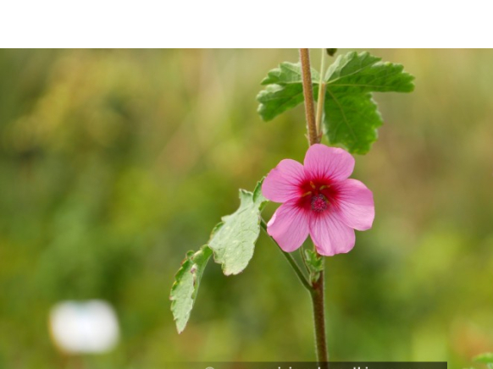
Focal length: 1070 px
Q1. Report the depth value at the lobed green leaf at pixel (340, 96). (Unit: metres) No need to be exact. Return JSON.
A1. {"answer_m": 0.49}

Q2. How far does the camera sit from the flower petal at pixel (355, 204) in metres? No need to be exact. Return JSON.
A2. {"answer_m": 0.46}

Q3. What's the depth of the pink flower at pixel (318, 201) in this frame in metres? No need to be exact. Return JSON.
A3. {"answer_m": 0.47}

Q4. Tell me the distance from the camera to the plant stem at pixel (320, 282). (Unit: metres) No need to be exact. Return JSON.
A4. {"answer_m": 0.44}

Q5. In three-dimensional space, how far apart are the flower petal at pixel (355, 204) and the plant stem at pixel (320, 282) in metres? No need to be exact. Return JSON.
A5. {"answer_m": 0.04}

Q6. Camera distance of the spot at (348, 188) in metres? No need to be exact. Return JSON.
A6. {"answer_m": 0.46}

